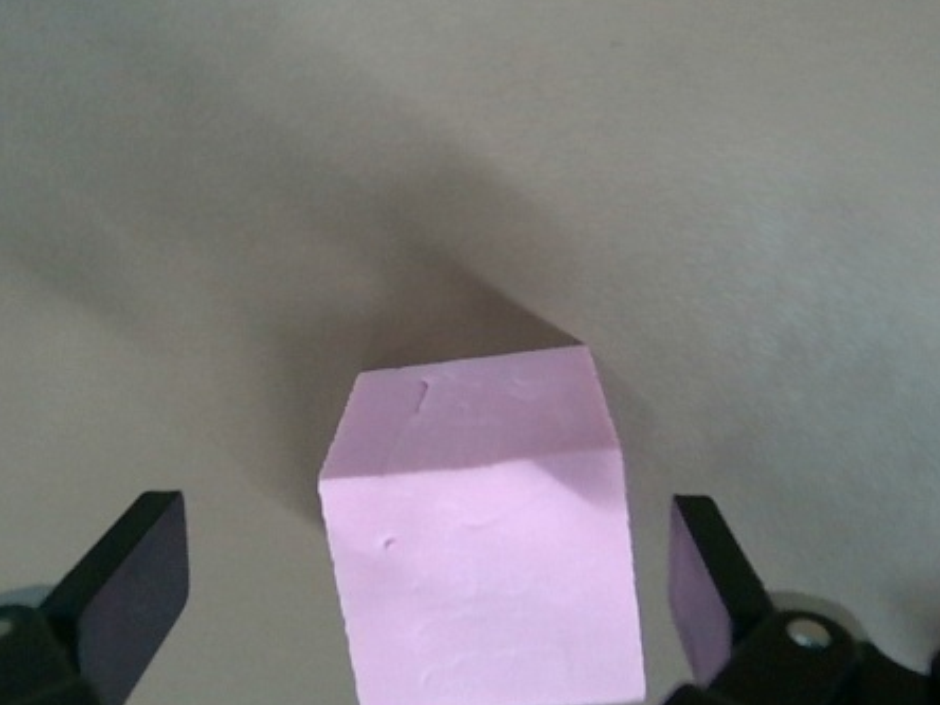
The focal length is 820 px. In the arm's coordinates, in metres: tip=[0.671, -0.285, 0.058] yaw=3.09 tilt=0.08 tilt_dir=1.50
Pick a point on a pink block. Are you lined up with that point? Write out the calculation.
Pink block: pixel (477, 538)
Where the gripper would land: (428, 534)
Error right in the image ≈ 0.010 m
Error up in the image ≈ -0.001 m
Image right, in the arm's axes = (cos(yaw), sin(yaw)) = (cos(3.09), sin(3.09)) = (-0.999, 0.052)
Image up, in the arm's axes = (-sin(yaw), cos(yaw)) = (-0.052, -0.999)
Move = error right × image right + error up × image up = 0.010 × (-0.999, 0.052) + (-0.001) × (-0.052, -0.999) = (-0.010, 0.002) m
Target = tip + move = (0.671, -0.285) + (-0.010, 0.002) = (0.661, -0.283) m
Length of the move = √((-0.010)² + 0.002²) = 0.010 m
Lined up (within 0.02 m)? 0.010 < 0.02, so yes
